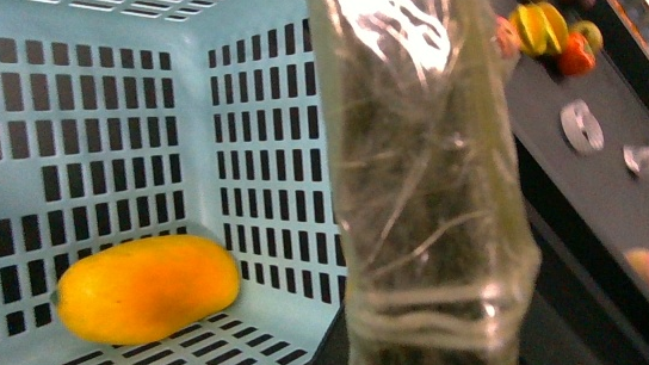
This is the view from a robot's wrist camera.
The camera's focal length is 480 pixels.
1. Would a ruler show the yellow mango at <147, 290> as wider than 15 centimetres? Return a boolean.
False
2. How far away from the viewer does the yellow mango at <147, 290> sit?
Its depth is about 28.1 centimetres.
